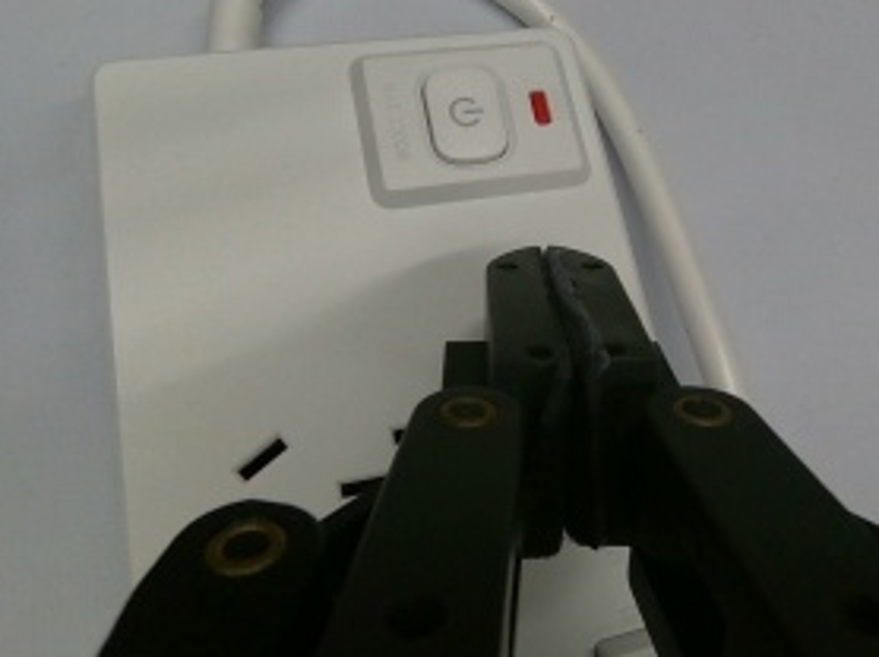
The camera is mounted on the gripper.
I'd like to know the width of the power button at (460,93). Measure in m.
Approximately 0.014 m.
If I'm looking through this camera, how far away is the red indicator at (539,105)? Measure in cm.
Depth: 12.2 cm.
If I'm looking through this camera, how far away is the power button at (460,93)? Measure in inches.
It's roughly 4.7 in from the lens.
